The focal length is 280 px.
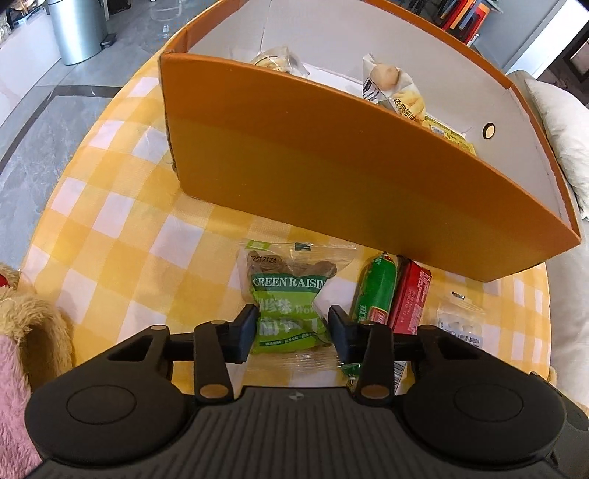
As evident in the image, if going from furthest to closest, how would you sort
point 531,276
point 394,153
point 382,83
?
point 531,276
point 382,83
point 394,153

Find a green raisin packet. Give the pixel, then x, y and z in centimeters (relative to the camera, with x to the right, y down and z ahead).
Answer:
(291,284), at (-0.3, 1.9, 14.0)

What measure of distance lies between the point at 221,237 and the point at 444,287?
0.179m

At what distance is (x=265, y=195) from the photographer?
0.159 meters

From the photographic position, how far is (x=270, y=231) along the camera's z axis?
184 millimetres

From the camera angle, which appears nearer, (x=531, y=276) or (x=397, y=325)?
(x=397, y=325)

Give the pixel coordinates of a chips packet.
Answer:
(394, 85)

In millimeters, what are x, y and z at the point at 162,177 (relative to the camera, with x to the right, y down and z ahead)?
(-95, -49, 175)

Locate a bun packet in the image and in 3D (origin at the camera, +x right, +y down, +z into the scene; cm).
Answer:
(276, 61), at (-1.7, -15.9, 19.8)

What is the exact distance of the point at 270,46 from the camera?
244 millimetres

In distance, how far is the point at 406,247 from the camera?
0.185 meters

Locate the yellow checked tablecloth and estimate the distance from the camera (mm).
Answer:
(110, 221), 156 mm

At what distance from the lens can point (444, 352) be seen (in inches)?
3.16

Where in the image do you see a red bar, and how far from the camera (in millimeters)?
(411, 299), 177 millimeters

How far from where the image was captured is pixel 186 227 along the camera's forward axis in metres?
0.169

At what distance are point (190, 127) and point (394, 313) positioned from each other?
163 mm

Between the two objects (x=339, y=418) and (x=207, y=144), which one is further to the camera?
(x=207, y=144)

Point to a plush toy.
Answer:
(30, 324)

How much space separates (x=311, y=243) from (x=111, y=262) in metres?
0.135

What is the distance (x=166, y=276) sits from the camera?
155mm

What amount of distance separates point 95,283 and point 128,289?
0.026m

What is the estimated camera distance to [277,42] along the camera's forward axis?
238mm

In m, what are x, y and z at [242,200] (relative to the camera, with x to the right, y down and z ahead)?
(-0.034, -0.029, 0.169)
